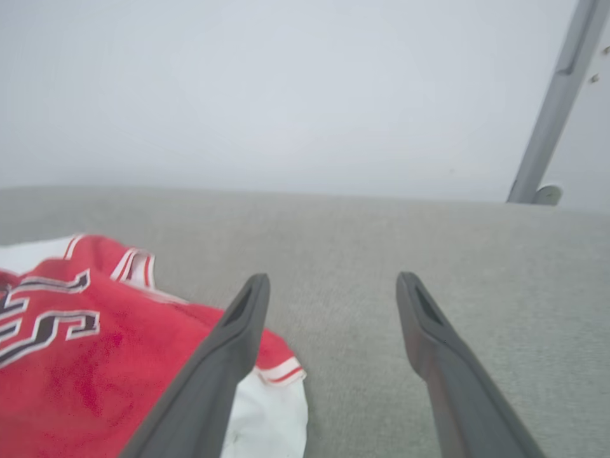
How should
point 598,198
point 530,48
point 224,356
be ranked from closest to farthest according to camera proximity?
point 224,356, point 530,48, point 598,198

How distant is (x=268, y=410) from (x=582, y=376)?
0.709 feet

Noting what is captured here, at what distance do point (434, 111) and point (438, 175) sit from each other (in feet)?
0.38

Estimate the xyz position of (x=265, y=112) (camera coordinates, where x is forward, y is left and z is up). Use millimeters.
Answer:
(520, 65, 191)

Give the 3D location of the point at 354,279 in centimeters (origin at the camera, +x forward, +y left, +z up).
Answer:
(28.8, -4.6, -4.7)

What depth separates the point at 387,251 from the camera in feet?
1.01

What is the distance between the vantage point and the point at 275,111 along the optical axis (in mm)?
515

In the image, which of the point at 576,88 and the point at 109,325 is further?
the point at 576,88

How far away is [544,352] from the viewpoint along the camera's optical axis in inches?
8.55

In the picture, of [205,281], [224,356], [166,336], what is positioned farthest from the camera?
[205,281]

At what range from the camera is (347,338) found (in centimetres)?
24.6

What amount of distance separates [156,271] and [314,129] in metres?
0.33

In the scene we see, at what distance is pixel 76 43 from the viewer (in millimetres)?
499

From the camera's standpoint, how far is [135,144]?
0.61 metres

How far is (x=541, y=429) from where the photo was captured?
18.3 centimetres

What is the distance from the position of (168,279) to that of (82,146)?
1.612 feet

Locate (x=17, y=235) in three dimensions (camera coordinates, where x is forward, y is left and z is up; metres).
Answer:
(0.426, 0.379, -0.009)

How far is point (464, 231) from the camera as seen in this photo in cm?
32.0

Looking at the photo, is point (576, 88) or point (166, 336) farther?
point (576, 88)

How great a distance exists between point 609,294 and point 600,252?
0.05m

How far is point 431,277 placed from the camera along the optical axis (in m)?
0.28

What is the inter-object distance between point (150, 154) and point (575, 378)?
68.6 centimetres

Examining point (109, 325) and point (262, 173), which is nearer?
point (109, 325)
